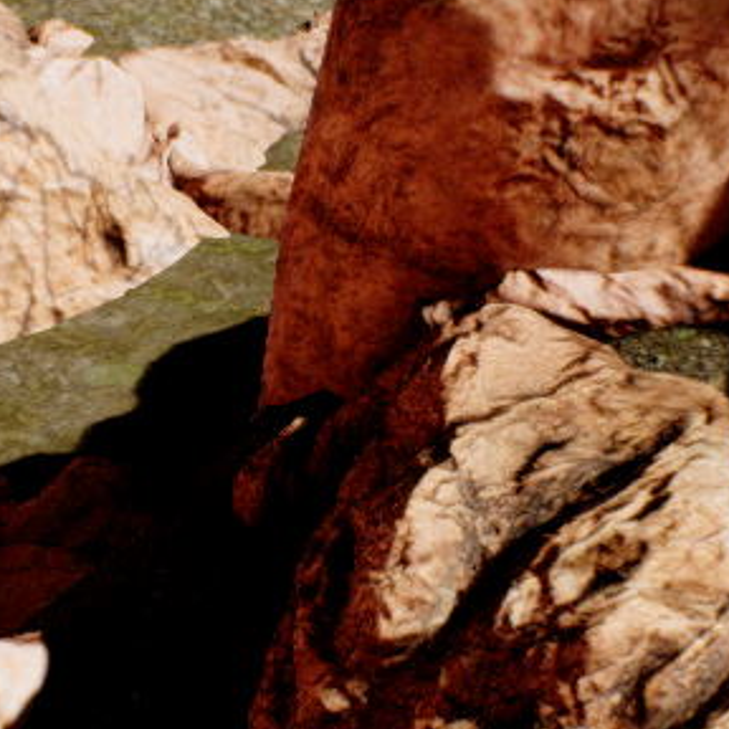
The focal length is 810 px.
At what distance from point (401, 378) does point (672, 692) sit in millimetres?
2531

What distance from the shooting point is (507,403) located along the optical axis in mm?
5416

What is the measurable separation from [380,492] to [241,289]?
16472 millimetres

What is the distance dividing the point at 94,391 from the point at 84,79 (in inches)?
495

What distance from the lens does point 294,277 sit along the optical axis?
7.83 m

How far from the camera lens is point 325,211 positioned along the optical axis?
23.7ft

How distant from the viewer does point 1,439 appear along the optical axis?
50.0ft

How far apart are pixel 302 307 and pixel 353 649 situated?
3778mm

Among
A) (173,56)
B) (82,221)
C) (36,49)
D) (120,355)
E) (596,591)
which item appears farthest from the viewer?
(173,56)

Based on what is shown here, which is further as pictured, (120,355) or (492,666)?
(120,355)

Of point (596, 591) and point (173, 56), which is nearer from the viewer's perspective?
point (596, 591)

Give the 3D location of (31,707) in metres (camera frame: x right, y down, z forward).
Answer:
(-2.75, 2.82, 6.37)

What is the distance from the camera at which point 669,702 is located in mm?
4395

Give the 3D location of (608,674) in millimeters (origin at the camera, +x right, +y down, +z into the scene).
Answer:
(1180, 1550, 4370)

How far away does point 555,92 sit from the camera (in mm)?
5909

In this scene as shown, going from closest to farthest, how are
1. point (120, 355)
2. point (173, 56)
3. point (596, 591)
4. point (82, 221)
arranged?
point (596, 591), point (120, 355), point (82, 221), point (173, 56)

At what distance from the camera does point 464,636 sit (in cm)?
462

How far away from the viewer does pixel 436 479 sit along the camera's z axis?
15.7 ft

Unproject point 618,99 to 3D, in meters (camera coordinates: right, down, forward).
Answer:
(1.73, -1.87, 6.02)

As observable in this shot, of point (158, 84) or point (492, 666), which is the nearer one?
point (492, 666)

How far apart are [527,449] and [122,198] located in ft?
61.0

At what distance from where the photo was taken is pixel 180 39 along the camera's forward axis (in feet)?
113

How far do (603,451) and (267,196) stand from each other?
65.4 feet
